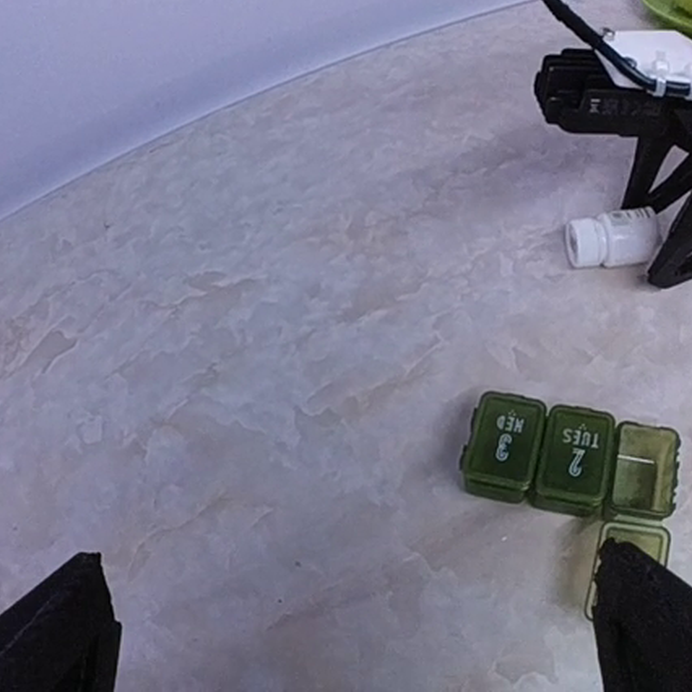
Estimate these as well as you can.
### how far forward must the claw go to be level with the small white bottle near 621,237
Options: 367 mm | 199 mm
199 mm

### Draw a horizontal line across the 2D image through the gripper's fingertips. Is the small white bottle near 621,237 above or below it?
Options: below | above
above

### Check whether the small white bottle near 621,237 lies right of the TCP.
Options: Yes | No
Yes

